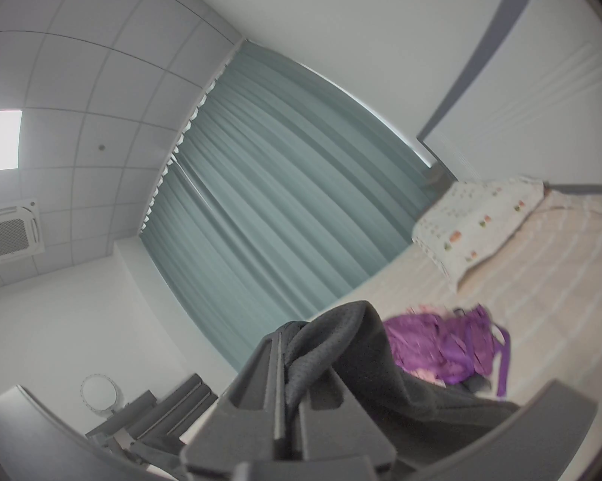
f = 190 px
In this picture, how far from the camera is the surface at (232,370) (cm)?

243.1 cm.

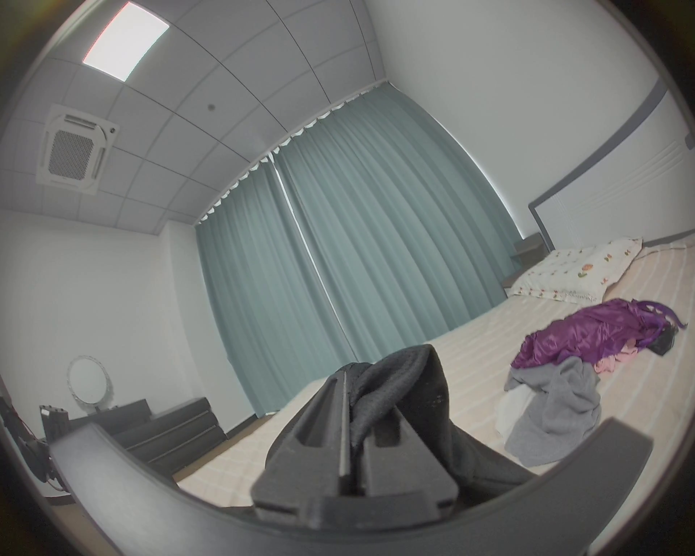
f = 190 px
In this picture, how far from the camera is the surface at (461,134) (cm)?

118.0 cm.

